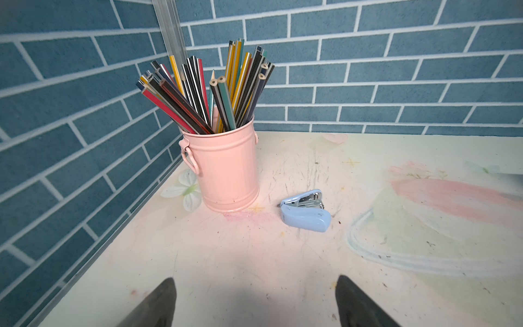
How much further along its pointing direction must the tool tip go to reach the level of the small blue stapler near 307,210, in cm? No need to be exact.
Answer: 13 cm
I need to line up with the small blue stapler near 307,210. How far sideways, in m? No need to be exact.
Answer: right 0.07 m
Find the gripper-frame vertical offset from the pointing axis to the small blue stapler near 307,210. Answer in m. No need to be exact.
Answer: down 0.05 m
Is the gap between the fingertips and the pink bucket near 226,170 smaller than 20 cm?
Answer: yes
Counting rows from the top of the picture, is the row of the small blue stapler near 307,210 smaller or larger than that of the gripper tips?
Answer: smaller
